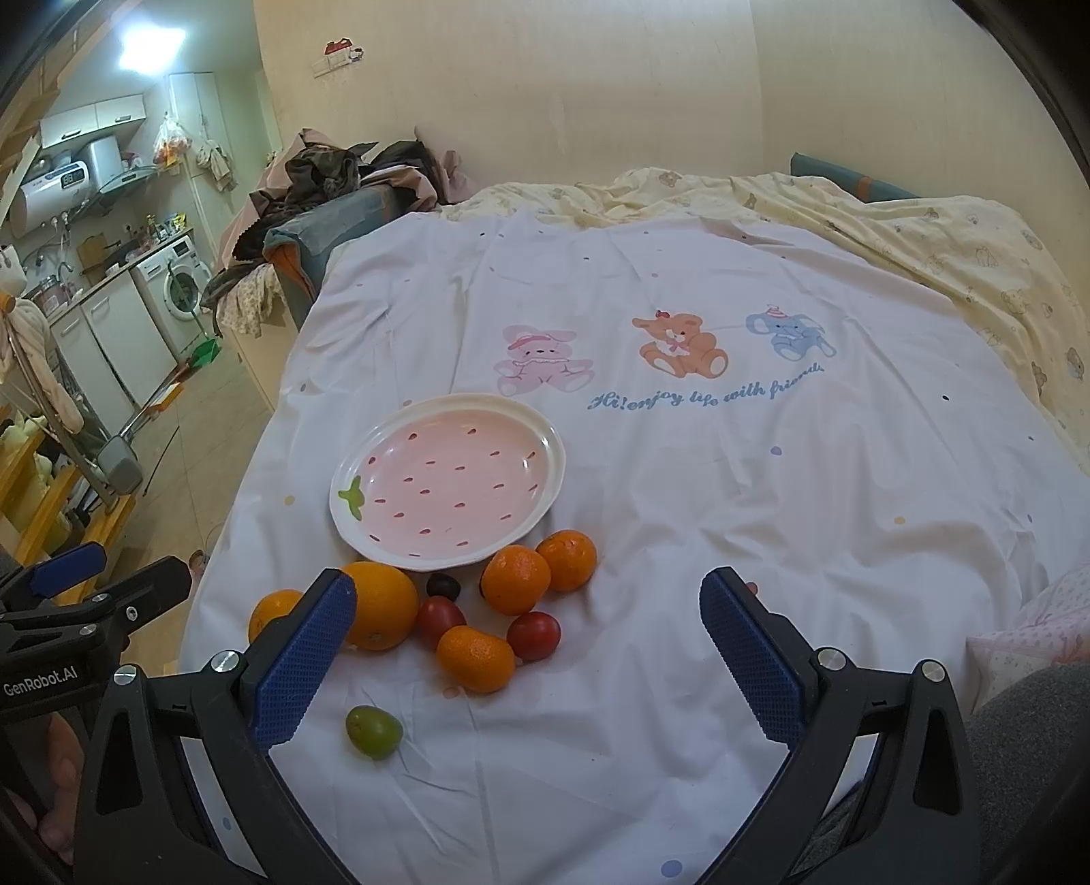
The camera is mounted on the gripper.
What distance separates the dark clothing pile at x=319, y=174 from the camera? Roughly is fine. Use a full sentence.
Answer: The camera is 74 cm from the dark clothing pile at x=319, y=174.
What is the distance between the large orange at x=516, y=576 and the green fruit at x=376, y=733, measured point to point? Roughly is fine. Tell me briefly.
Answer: 12 cm or so.
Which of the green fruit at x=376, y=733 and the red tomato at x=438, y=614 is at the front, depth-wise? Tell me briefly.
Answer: Pretty sure it's the green fruit.
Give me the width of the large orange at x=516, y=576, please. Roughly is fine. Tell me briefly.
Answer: I'd put it at 4 cm.
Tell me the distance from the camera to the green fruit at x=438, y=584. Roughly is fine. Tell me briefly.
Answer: Depth: 27 cm.
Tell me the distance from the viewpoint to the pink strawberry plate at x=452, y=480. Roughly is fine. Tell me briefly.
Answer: Roughly 36 cm.
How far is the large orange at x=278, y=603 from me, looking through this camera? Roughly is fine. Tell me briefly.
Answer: I'd say 22 cm.
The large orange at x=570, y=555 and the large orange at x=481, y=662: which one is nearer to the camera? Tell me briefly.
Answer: The large orange at x=481, y=662, I think.
